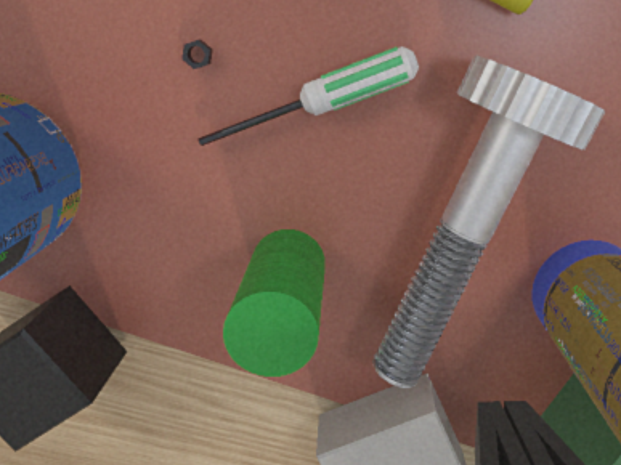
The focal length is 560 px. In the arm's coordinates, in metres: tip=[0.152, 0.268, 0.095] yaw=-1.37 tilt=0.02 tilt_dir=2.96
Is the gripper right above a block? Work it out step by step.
Block: pixel (392, 456)
Spot straight below the gripper: (422, 223)
Gap right in the image ≈ -0.012 m
Gap up in the image ≈ -0.090 m
Image right, in the arm's axes = (cos(yaw), sin(yaw)) = (cos(-1.37), sin(-1.37)) = (0.199, -0.980)
Image up, in the arm's axes = (-sin(yaw), cos(yaw)) = (0.980, 0.199)
Move = gap right * image right + gap up * image up = -0.012 * (0.199, -0.980) + (-0.090) * (0.980, 0.199) = (-0.091, -0.006) m
Target = tip + move = (0.152, 0.268) + (-0.091, -0.006) = (0.061, 0.262) m
Distance to move = sqrt((-0.091)^2 + (-0.006)^2) = 0.091 m
Lined up (within 0.02 m)? 0.091 >= 0.02, so no
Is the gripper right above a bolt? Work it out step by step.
Bolt: pixel (478, 204)
Spot straight below the gripper: (422, 223)
Gap right in the image ≈ 0.015 m
Gap up in the image ≈ 0.018 m
Image right, in the arm's axes = (cos(yaw), sin(yaw)) = (cos(-1.37), sin(-1.37)) = (0.199, -0.980)
Image up, in the arm's axes = (-sin(yaw), cos(yaw)) = (0.980, 0.199)
Move = gap right * image right + gap up * image up = 0.015 * (0.199, -0.980) + 0.018 * (0.980, 0.199) = (0.021, -0.011) m
Target = tip + move = (0.152, 0.268) + (0.021, -0.011) = (0.173, 0.257) m
Distance to move = sqrt(0.021^2 + (-0.011)^2) = 0.024 m
Lined up (within 0.02 m)? 0.024 >= 0.02, so no
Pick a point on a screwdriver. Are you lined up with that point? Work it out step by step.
Screwdriver: pixel (339, 88)
Spot straight below the gripper: (422, 223)
Gap right in the image ≈ -0.035 m
Gap up in the image ≈ 0.056 m
Image right, in the arm's axes = (cos(yaw), sin(yaw)) = (cos(-1.37), sin(-1.37)) = (0.199, -0.980)
Image up, in the arm's axes = (-sin(yaw), cos(yaw)) = (0.980, 0.199)
Move = gap right * image right + gap up * image up = -0.035 * (0.199, -0.980) + 0.056 * (0.980, 0.199) = (0.048, 0.045) m
Target = tip + move = (0.152, 0.268) + (0.048, 0.045) = (0.200, 0.313) m
Distance to move = sqrt(0.048^2 + 0.045^2) = 0.066 m
Lined up (within 0.02 m)? 0.066 >= 0.02, so no
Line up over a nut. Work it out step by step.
Nut: pixel (188, 53)
Spot straight below the gripper: (422, 223)
Gap right in the image ≈ -0.090 m
Gap up in the image ≈ 0.068 m
Image right, in the arm's axes = (cos(yaw), sin(yaw)) = (cos(-1.37), sin(-1.37)) = (0.199, -0.980)
Image up, in the arm's axes = (-sin(yaw), cos(yaw)) = (0.980, 0.199)
Move = gap right * image right + gap up * image up = -0.090 * (0.199, -0.980) + 0.068 * (0.980, 0.199) = (0.049, 0.102) m
Target = tip + move = (0.152, 0.268) + (0.049, 0.102) = (0.201, 0.370) m
Distance to move = sqrt(0.049^2 + 0.102^2) = 0.113 m
Lined up to begin with (within 0.02 m)? 0.113 >= 0.02, so no
